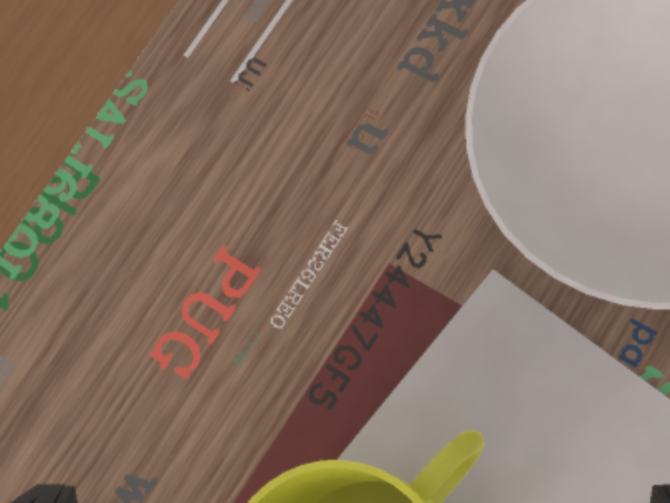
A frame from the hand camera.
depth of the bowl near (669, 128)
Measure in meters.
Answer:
0.469 m
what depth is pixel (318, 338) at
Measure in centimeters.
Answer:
47.5 cm
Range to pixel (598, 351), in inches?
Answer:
17.4 in
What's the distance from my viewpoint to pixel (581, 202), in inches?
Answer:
18.3 in
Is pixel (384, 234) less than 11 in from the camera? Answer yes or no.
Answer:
no
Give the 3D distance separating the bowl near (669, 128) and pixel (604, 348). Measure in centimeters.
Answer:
12.2 cm
